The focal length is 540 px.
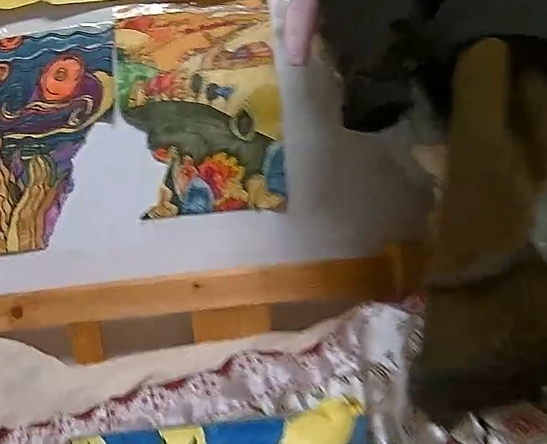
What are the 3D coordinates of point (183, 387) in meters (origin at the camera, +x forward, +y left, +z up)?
(0.680, 0.117, -0.216)

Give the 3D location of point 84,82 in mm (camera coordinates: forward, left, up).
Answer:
(829, 299, 235)

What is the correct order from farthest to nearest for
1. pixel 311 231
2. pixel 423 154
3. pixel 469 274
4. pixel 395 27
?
pixel 311 231
pixel 423 154
pixel 395 27
pixel 469 274

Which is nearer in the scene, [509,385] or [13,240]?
[509,385]

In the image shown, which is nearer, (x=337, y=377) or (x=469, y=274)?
(x=469, y=274)

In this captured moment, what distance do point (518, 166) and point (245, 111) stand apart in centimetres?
51.4

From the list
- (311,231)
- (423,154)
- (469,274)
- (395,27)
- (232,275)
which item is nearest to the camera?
(469,274)

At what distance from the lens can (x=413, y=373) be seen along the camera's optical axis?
473 millimetres

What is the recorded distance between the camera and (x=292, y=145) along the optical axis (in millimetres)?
880

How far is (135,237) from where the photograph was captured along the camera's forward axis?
0.845m

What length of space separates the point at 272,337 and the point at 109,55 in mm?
521

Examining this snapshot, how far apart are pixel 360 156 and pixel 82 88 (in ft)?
1.529

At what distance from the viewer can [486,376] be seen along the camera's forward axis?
446 millimetres

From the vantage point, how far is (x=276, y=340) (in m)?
0.758

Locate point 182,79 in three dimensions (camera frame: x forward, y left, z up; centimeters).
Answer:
(85.2, 14.3, 23.4)

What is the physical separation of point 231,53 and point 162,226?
306mm

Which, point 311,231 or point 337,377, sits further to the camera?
point 311,231

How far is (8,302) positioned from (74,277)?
0.117 m

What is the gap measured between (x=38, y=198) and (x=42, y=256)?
9.6 cm

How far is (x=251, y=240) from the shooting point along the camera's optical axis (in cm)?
87.2

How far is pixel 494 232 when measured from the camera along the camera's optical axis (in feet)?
1.425

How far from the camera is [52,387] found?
699 millimetres

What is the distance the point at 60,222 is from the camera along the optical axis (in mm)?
826
